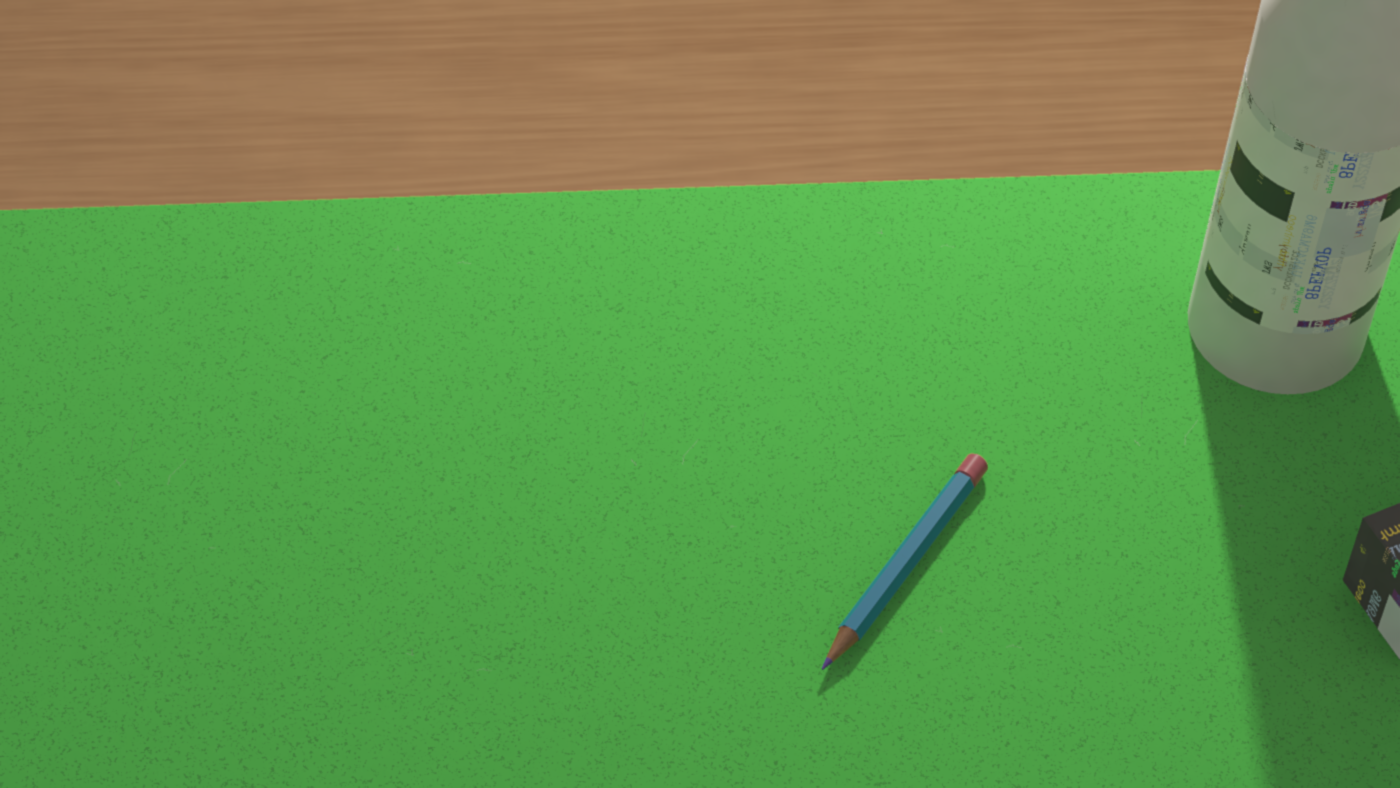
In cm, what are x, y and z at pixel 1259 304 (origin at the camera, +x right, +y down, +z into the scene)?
(22.9, -3.7, 141.1)

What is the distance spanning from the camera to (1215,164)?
2379mm

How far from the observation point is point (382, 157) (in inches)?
92.56

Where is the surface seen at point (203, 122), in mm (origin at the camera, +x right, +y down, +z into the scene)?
(-340, -186, 2364)

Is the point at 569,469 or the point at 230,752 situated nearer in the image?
the point at 230,752

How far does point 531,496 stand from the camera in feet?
4.590

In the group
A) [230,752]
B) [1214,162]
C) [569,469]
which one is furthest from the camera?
[1214,162]

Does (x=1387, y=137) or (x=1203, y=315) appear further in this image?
(x=1203, y=315)

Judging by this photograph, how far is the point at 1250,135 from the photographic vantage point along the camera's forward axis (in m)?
1.357

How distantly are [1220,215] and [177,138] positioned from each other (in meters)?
1.111

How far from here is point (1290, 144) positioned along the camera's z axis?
1339 millimetres

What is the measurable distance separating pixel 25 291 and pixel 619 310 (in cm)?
25.1

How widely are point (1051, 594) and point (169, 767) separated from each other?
0.354 meters

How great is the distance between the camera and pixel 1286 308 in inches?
55.37

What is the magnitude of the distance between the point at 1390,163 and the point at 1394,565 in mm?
157

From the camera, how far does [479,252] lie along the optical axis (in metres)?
1.479

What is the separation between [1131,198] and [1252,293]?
0.120m

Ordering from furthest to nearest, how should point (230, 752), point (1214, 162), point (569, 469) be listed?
1. point (1214, 162)
2. point (569, 469)
3. point (230, 752)

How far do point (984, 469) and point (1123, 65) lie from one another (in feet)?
3.526

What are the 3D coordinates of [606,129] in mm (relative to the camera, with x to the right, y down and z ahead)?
(-64, -182, 2376)

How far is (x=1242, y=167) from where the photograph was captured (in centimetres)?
137.2

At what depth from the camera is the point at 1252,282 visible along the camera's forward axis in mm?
1404
